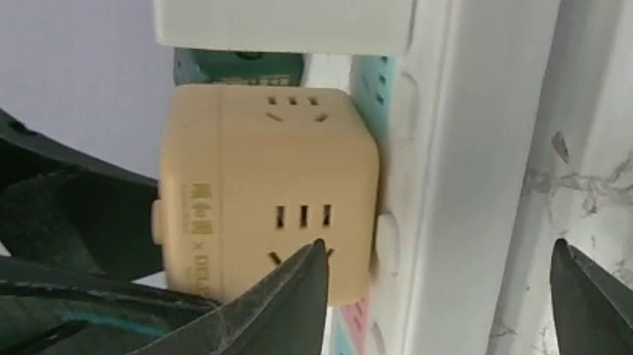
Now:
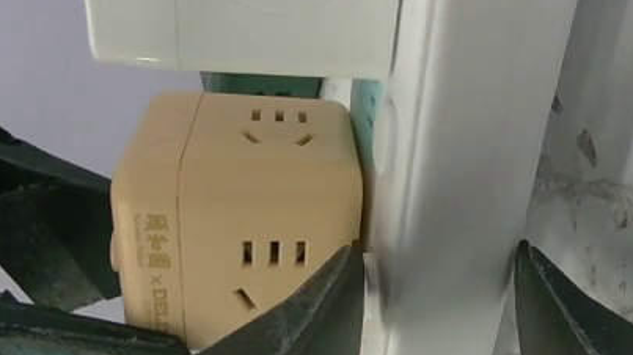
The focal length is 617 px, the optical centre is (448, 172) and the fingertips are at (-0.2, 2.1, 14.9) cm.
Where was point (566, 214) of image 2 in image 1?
[542, 205]
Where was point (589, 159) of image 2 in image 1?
[562, 156]
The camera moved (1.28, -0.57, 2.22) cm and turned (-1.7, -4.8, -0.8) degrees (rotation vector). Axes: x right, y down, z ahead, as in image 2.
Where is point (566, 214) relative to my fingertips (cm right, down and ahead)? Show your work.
In image 1: (542, 205)
Lens distortion: small
Without the rotation = (542, 205) rotated by (1.7, 4.8, 0.8) degrees = (595, 189)
Shift in x = 595 - 566 = 29 px
Pixels from centre = 595 - 448 = 147 px
Depth = (focal length * move right - pixels from centre * move ahead) / shift = (617 * 1.28 - 147 * 2.22) / 29 = (789.76 - 326.34) / 29 = 463.42 / 29 = 16.0 cm
Right of the camera = (x - centre x) * depth / focal length = (566 - 448) * 16.0 / 617 = 3.1 cm
Down from the camera = (y - centre y) * depth / focal length = (214 - 172) * 16.0 / 617 = 1.1 cm
From the fingertips = (right, down, depth) - fingertips = (3.1, 1.1, 16.0) - (-0.2, 2.1, 14.9) = (3.3, -1.0, 1.1) cm
If I closed now, would that point be between the fingertips? maybe
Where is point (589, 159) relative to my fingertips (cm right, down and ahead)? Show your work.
In image 1: (562, 156)
Lens distortion: small
Without the rotation = (562, 156) rotated by (1.7, 4.8, 0.8) degrees = (617, 139)
Shift in x = 617 - 589 = 28 px
Pixels from centre = 617 - 448 = 169 px
Depth = (focal length * move right - pixels from centre * move ahead) / shift = (617 * 1.28 - 169 * 2.22) / 28 = (789.76 - 375.18) / 28 = 414.58 / 28 = 14.8 cm
Right of the camera = (x - centre x) * depth / focal length = (589 - 448) * 14.8 / 617 = 3.4 cm
Down from the camera = (y - centre y) * depth / focal length = (159 - 172) * 14.8 / 617 = -0.3 cm
From the fingertips = (right, down, depth) - fingertips = (3.4, -0.3, 14.8) - (-0.2, 2.1, 14.9) = (3.6, -2.4, -0.1) cm
If I closed now, would that point be between the fingertips? no
